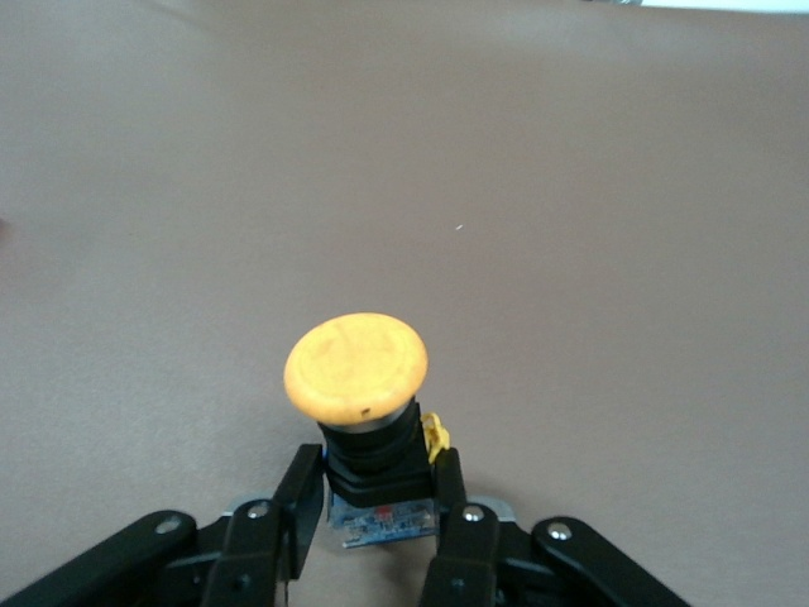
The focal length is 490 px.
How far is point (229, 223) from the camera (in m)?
0.293
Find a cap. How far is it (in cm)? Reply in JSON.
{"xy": [354, 368], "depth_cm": 12.3}
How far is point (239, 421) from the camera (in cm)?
21.4
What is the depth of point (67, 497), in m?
0.201
